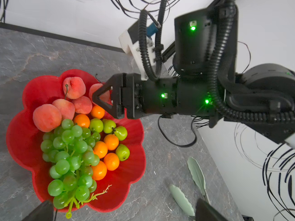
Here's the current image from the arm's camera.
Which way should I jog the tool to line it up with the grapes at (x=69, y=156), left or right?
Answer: left
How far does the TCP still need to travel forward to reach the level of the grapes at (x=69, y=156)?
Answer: 11.5 cm
